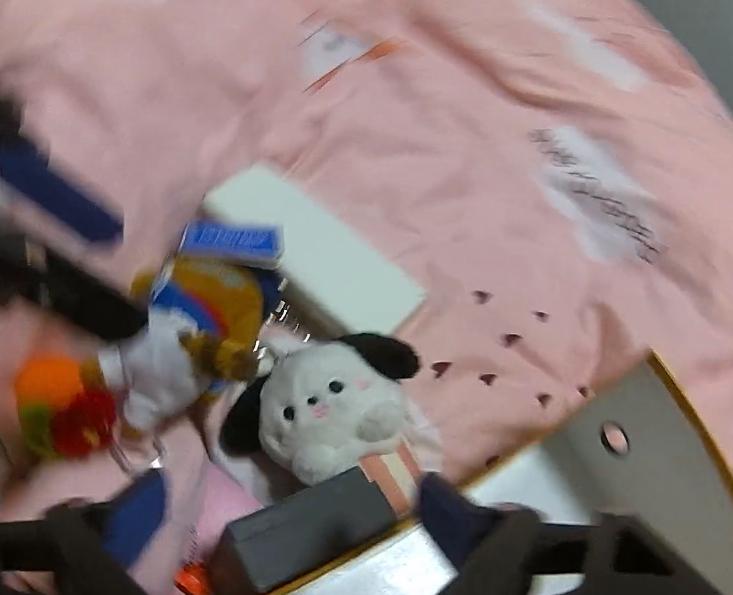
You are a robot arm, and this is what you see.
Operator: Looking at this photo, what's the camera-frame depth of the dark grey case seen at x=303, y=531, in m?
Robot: 0.177 m
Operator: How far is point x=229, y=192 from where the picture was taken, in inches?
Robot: 12.0 in
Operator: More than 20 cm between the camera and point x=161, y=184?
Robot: Yes
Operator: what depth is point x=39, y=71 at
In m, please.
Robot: 0.227 m
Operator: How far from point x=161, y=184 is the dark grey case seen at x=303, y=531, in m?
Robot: 0.208 m
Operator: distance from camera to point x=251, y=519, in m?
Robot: 0.174 m
